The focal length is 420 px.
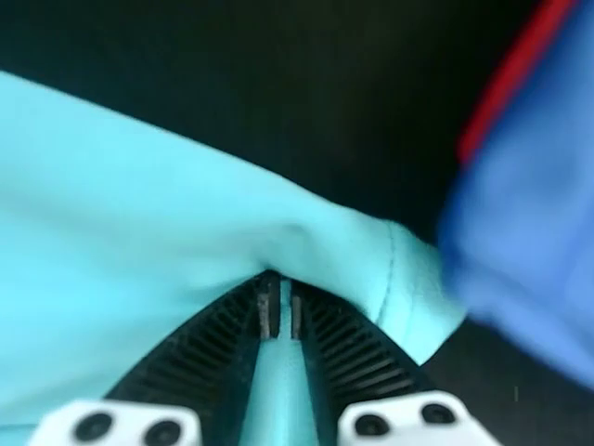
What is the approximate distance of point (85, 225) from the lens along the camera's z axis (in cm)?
12.5

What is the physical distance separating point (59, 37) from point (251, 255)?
0.08 metres

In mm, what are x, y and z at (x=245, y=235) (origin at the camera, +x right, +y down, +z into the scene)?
(-14, 6, 127)

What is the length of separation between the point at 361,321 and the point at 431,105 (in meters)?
0.07

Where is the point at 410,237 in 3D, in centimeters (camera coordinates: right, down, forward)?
(3.5, 0.6, 12.5)

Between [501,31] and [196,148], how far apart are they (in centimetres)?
9.9

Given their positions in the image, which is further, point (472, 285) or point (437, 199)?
point (437, 199)

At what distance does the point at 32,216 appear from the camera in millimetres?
123

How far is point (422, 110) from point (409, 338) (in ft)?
0.23

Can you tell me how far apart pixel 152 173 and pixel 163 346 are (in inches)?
2.02

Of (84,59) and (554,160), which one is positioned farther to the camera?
(84,59)

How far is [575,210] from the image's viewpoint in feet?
0.28

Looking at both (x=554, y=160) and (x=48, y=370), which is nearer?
(x=554, y=160)

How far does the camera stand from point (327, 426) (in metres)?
0.08

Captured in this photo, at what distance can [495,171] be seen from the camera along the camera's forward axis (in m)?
0.10

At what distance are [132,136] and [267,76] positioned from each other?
4.3 cm

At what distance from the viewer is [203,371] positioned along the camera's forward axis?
89 mm

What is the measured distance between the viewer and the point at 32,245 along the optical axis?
0.408 ft

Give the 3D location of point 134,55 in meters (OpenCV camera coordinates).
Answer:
(-0.046, -0.047, 0.123)

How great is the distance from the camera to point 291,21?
123 mm

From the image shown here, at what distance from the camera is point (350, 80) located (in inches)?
5.00
